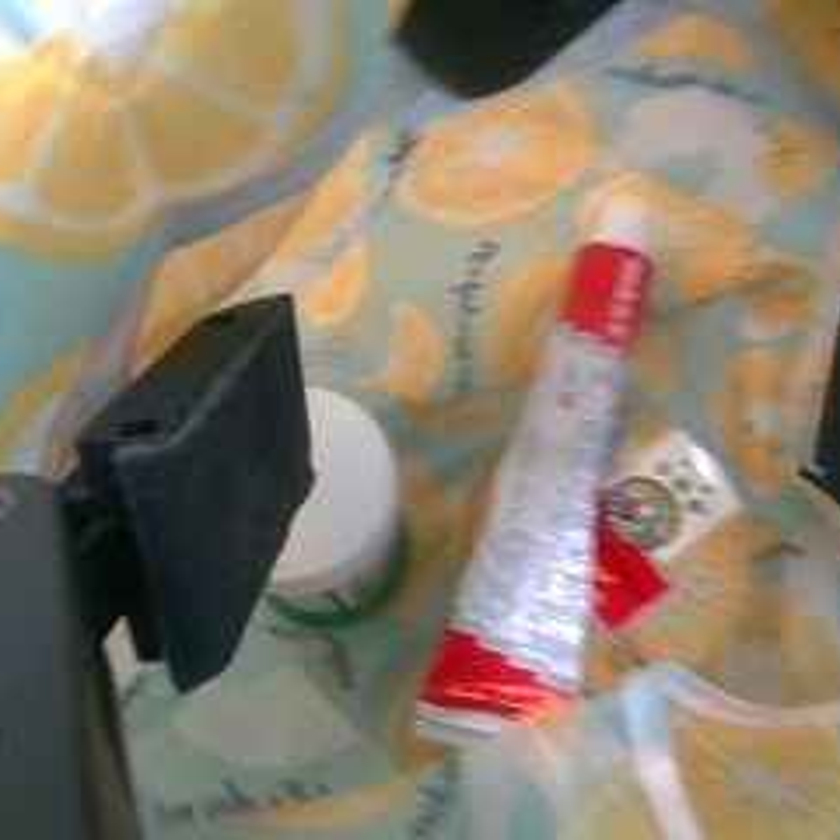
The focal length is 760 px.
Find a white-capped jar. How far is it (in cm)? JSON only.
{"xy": [341, 505], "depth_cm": 14.8}
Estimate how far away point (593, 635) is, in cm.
17.1
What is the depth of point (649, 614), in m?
0.174
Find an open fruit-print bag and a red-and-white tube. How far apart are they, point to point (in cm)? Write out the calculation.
Open fruit-print bag: pixel (54, 141), depth: about 7.3 cm
Red-and-white tube: pixel (540, 505), depth: about 16.8 cm
Offset across the image: about 6.8 cm
Depth offset = 16.8 - 7.3 = 9.5 cm
Straight-line distance = sqrt(offset across the image^2 + depth offset^2) = sqrt(6.8^2 + 9.5^2) = 11.7 cm
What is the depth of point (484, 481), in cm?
19.1
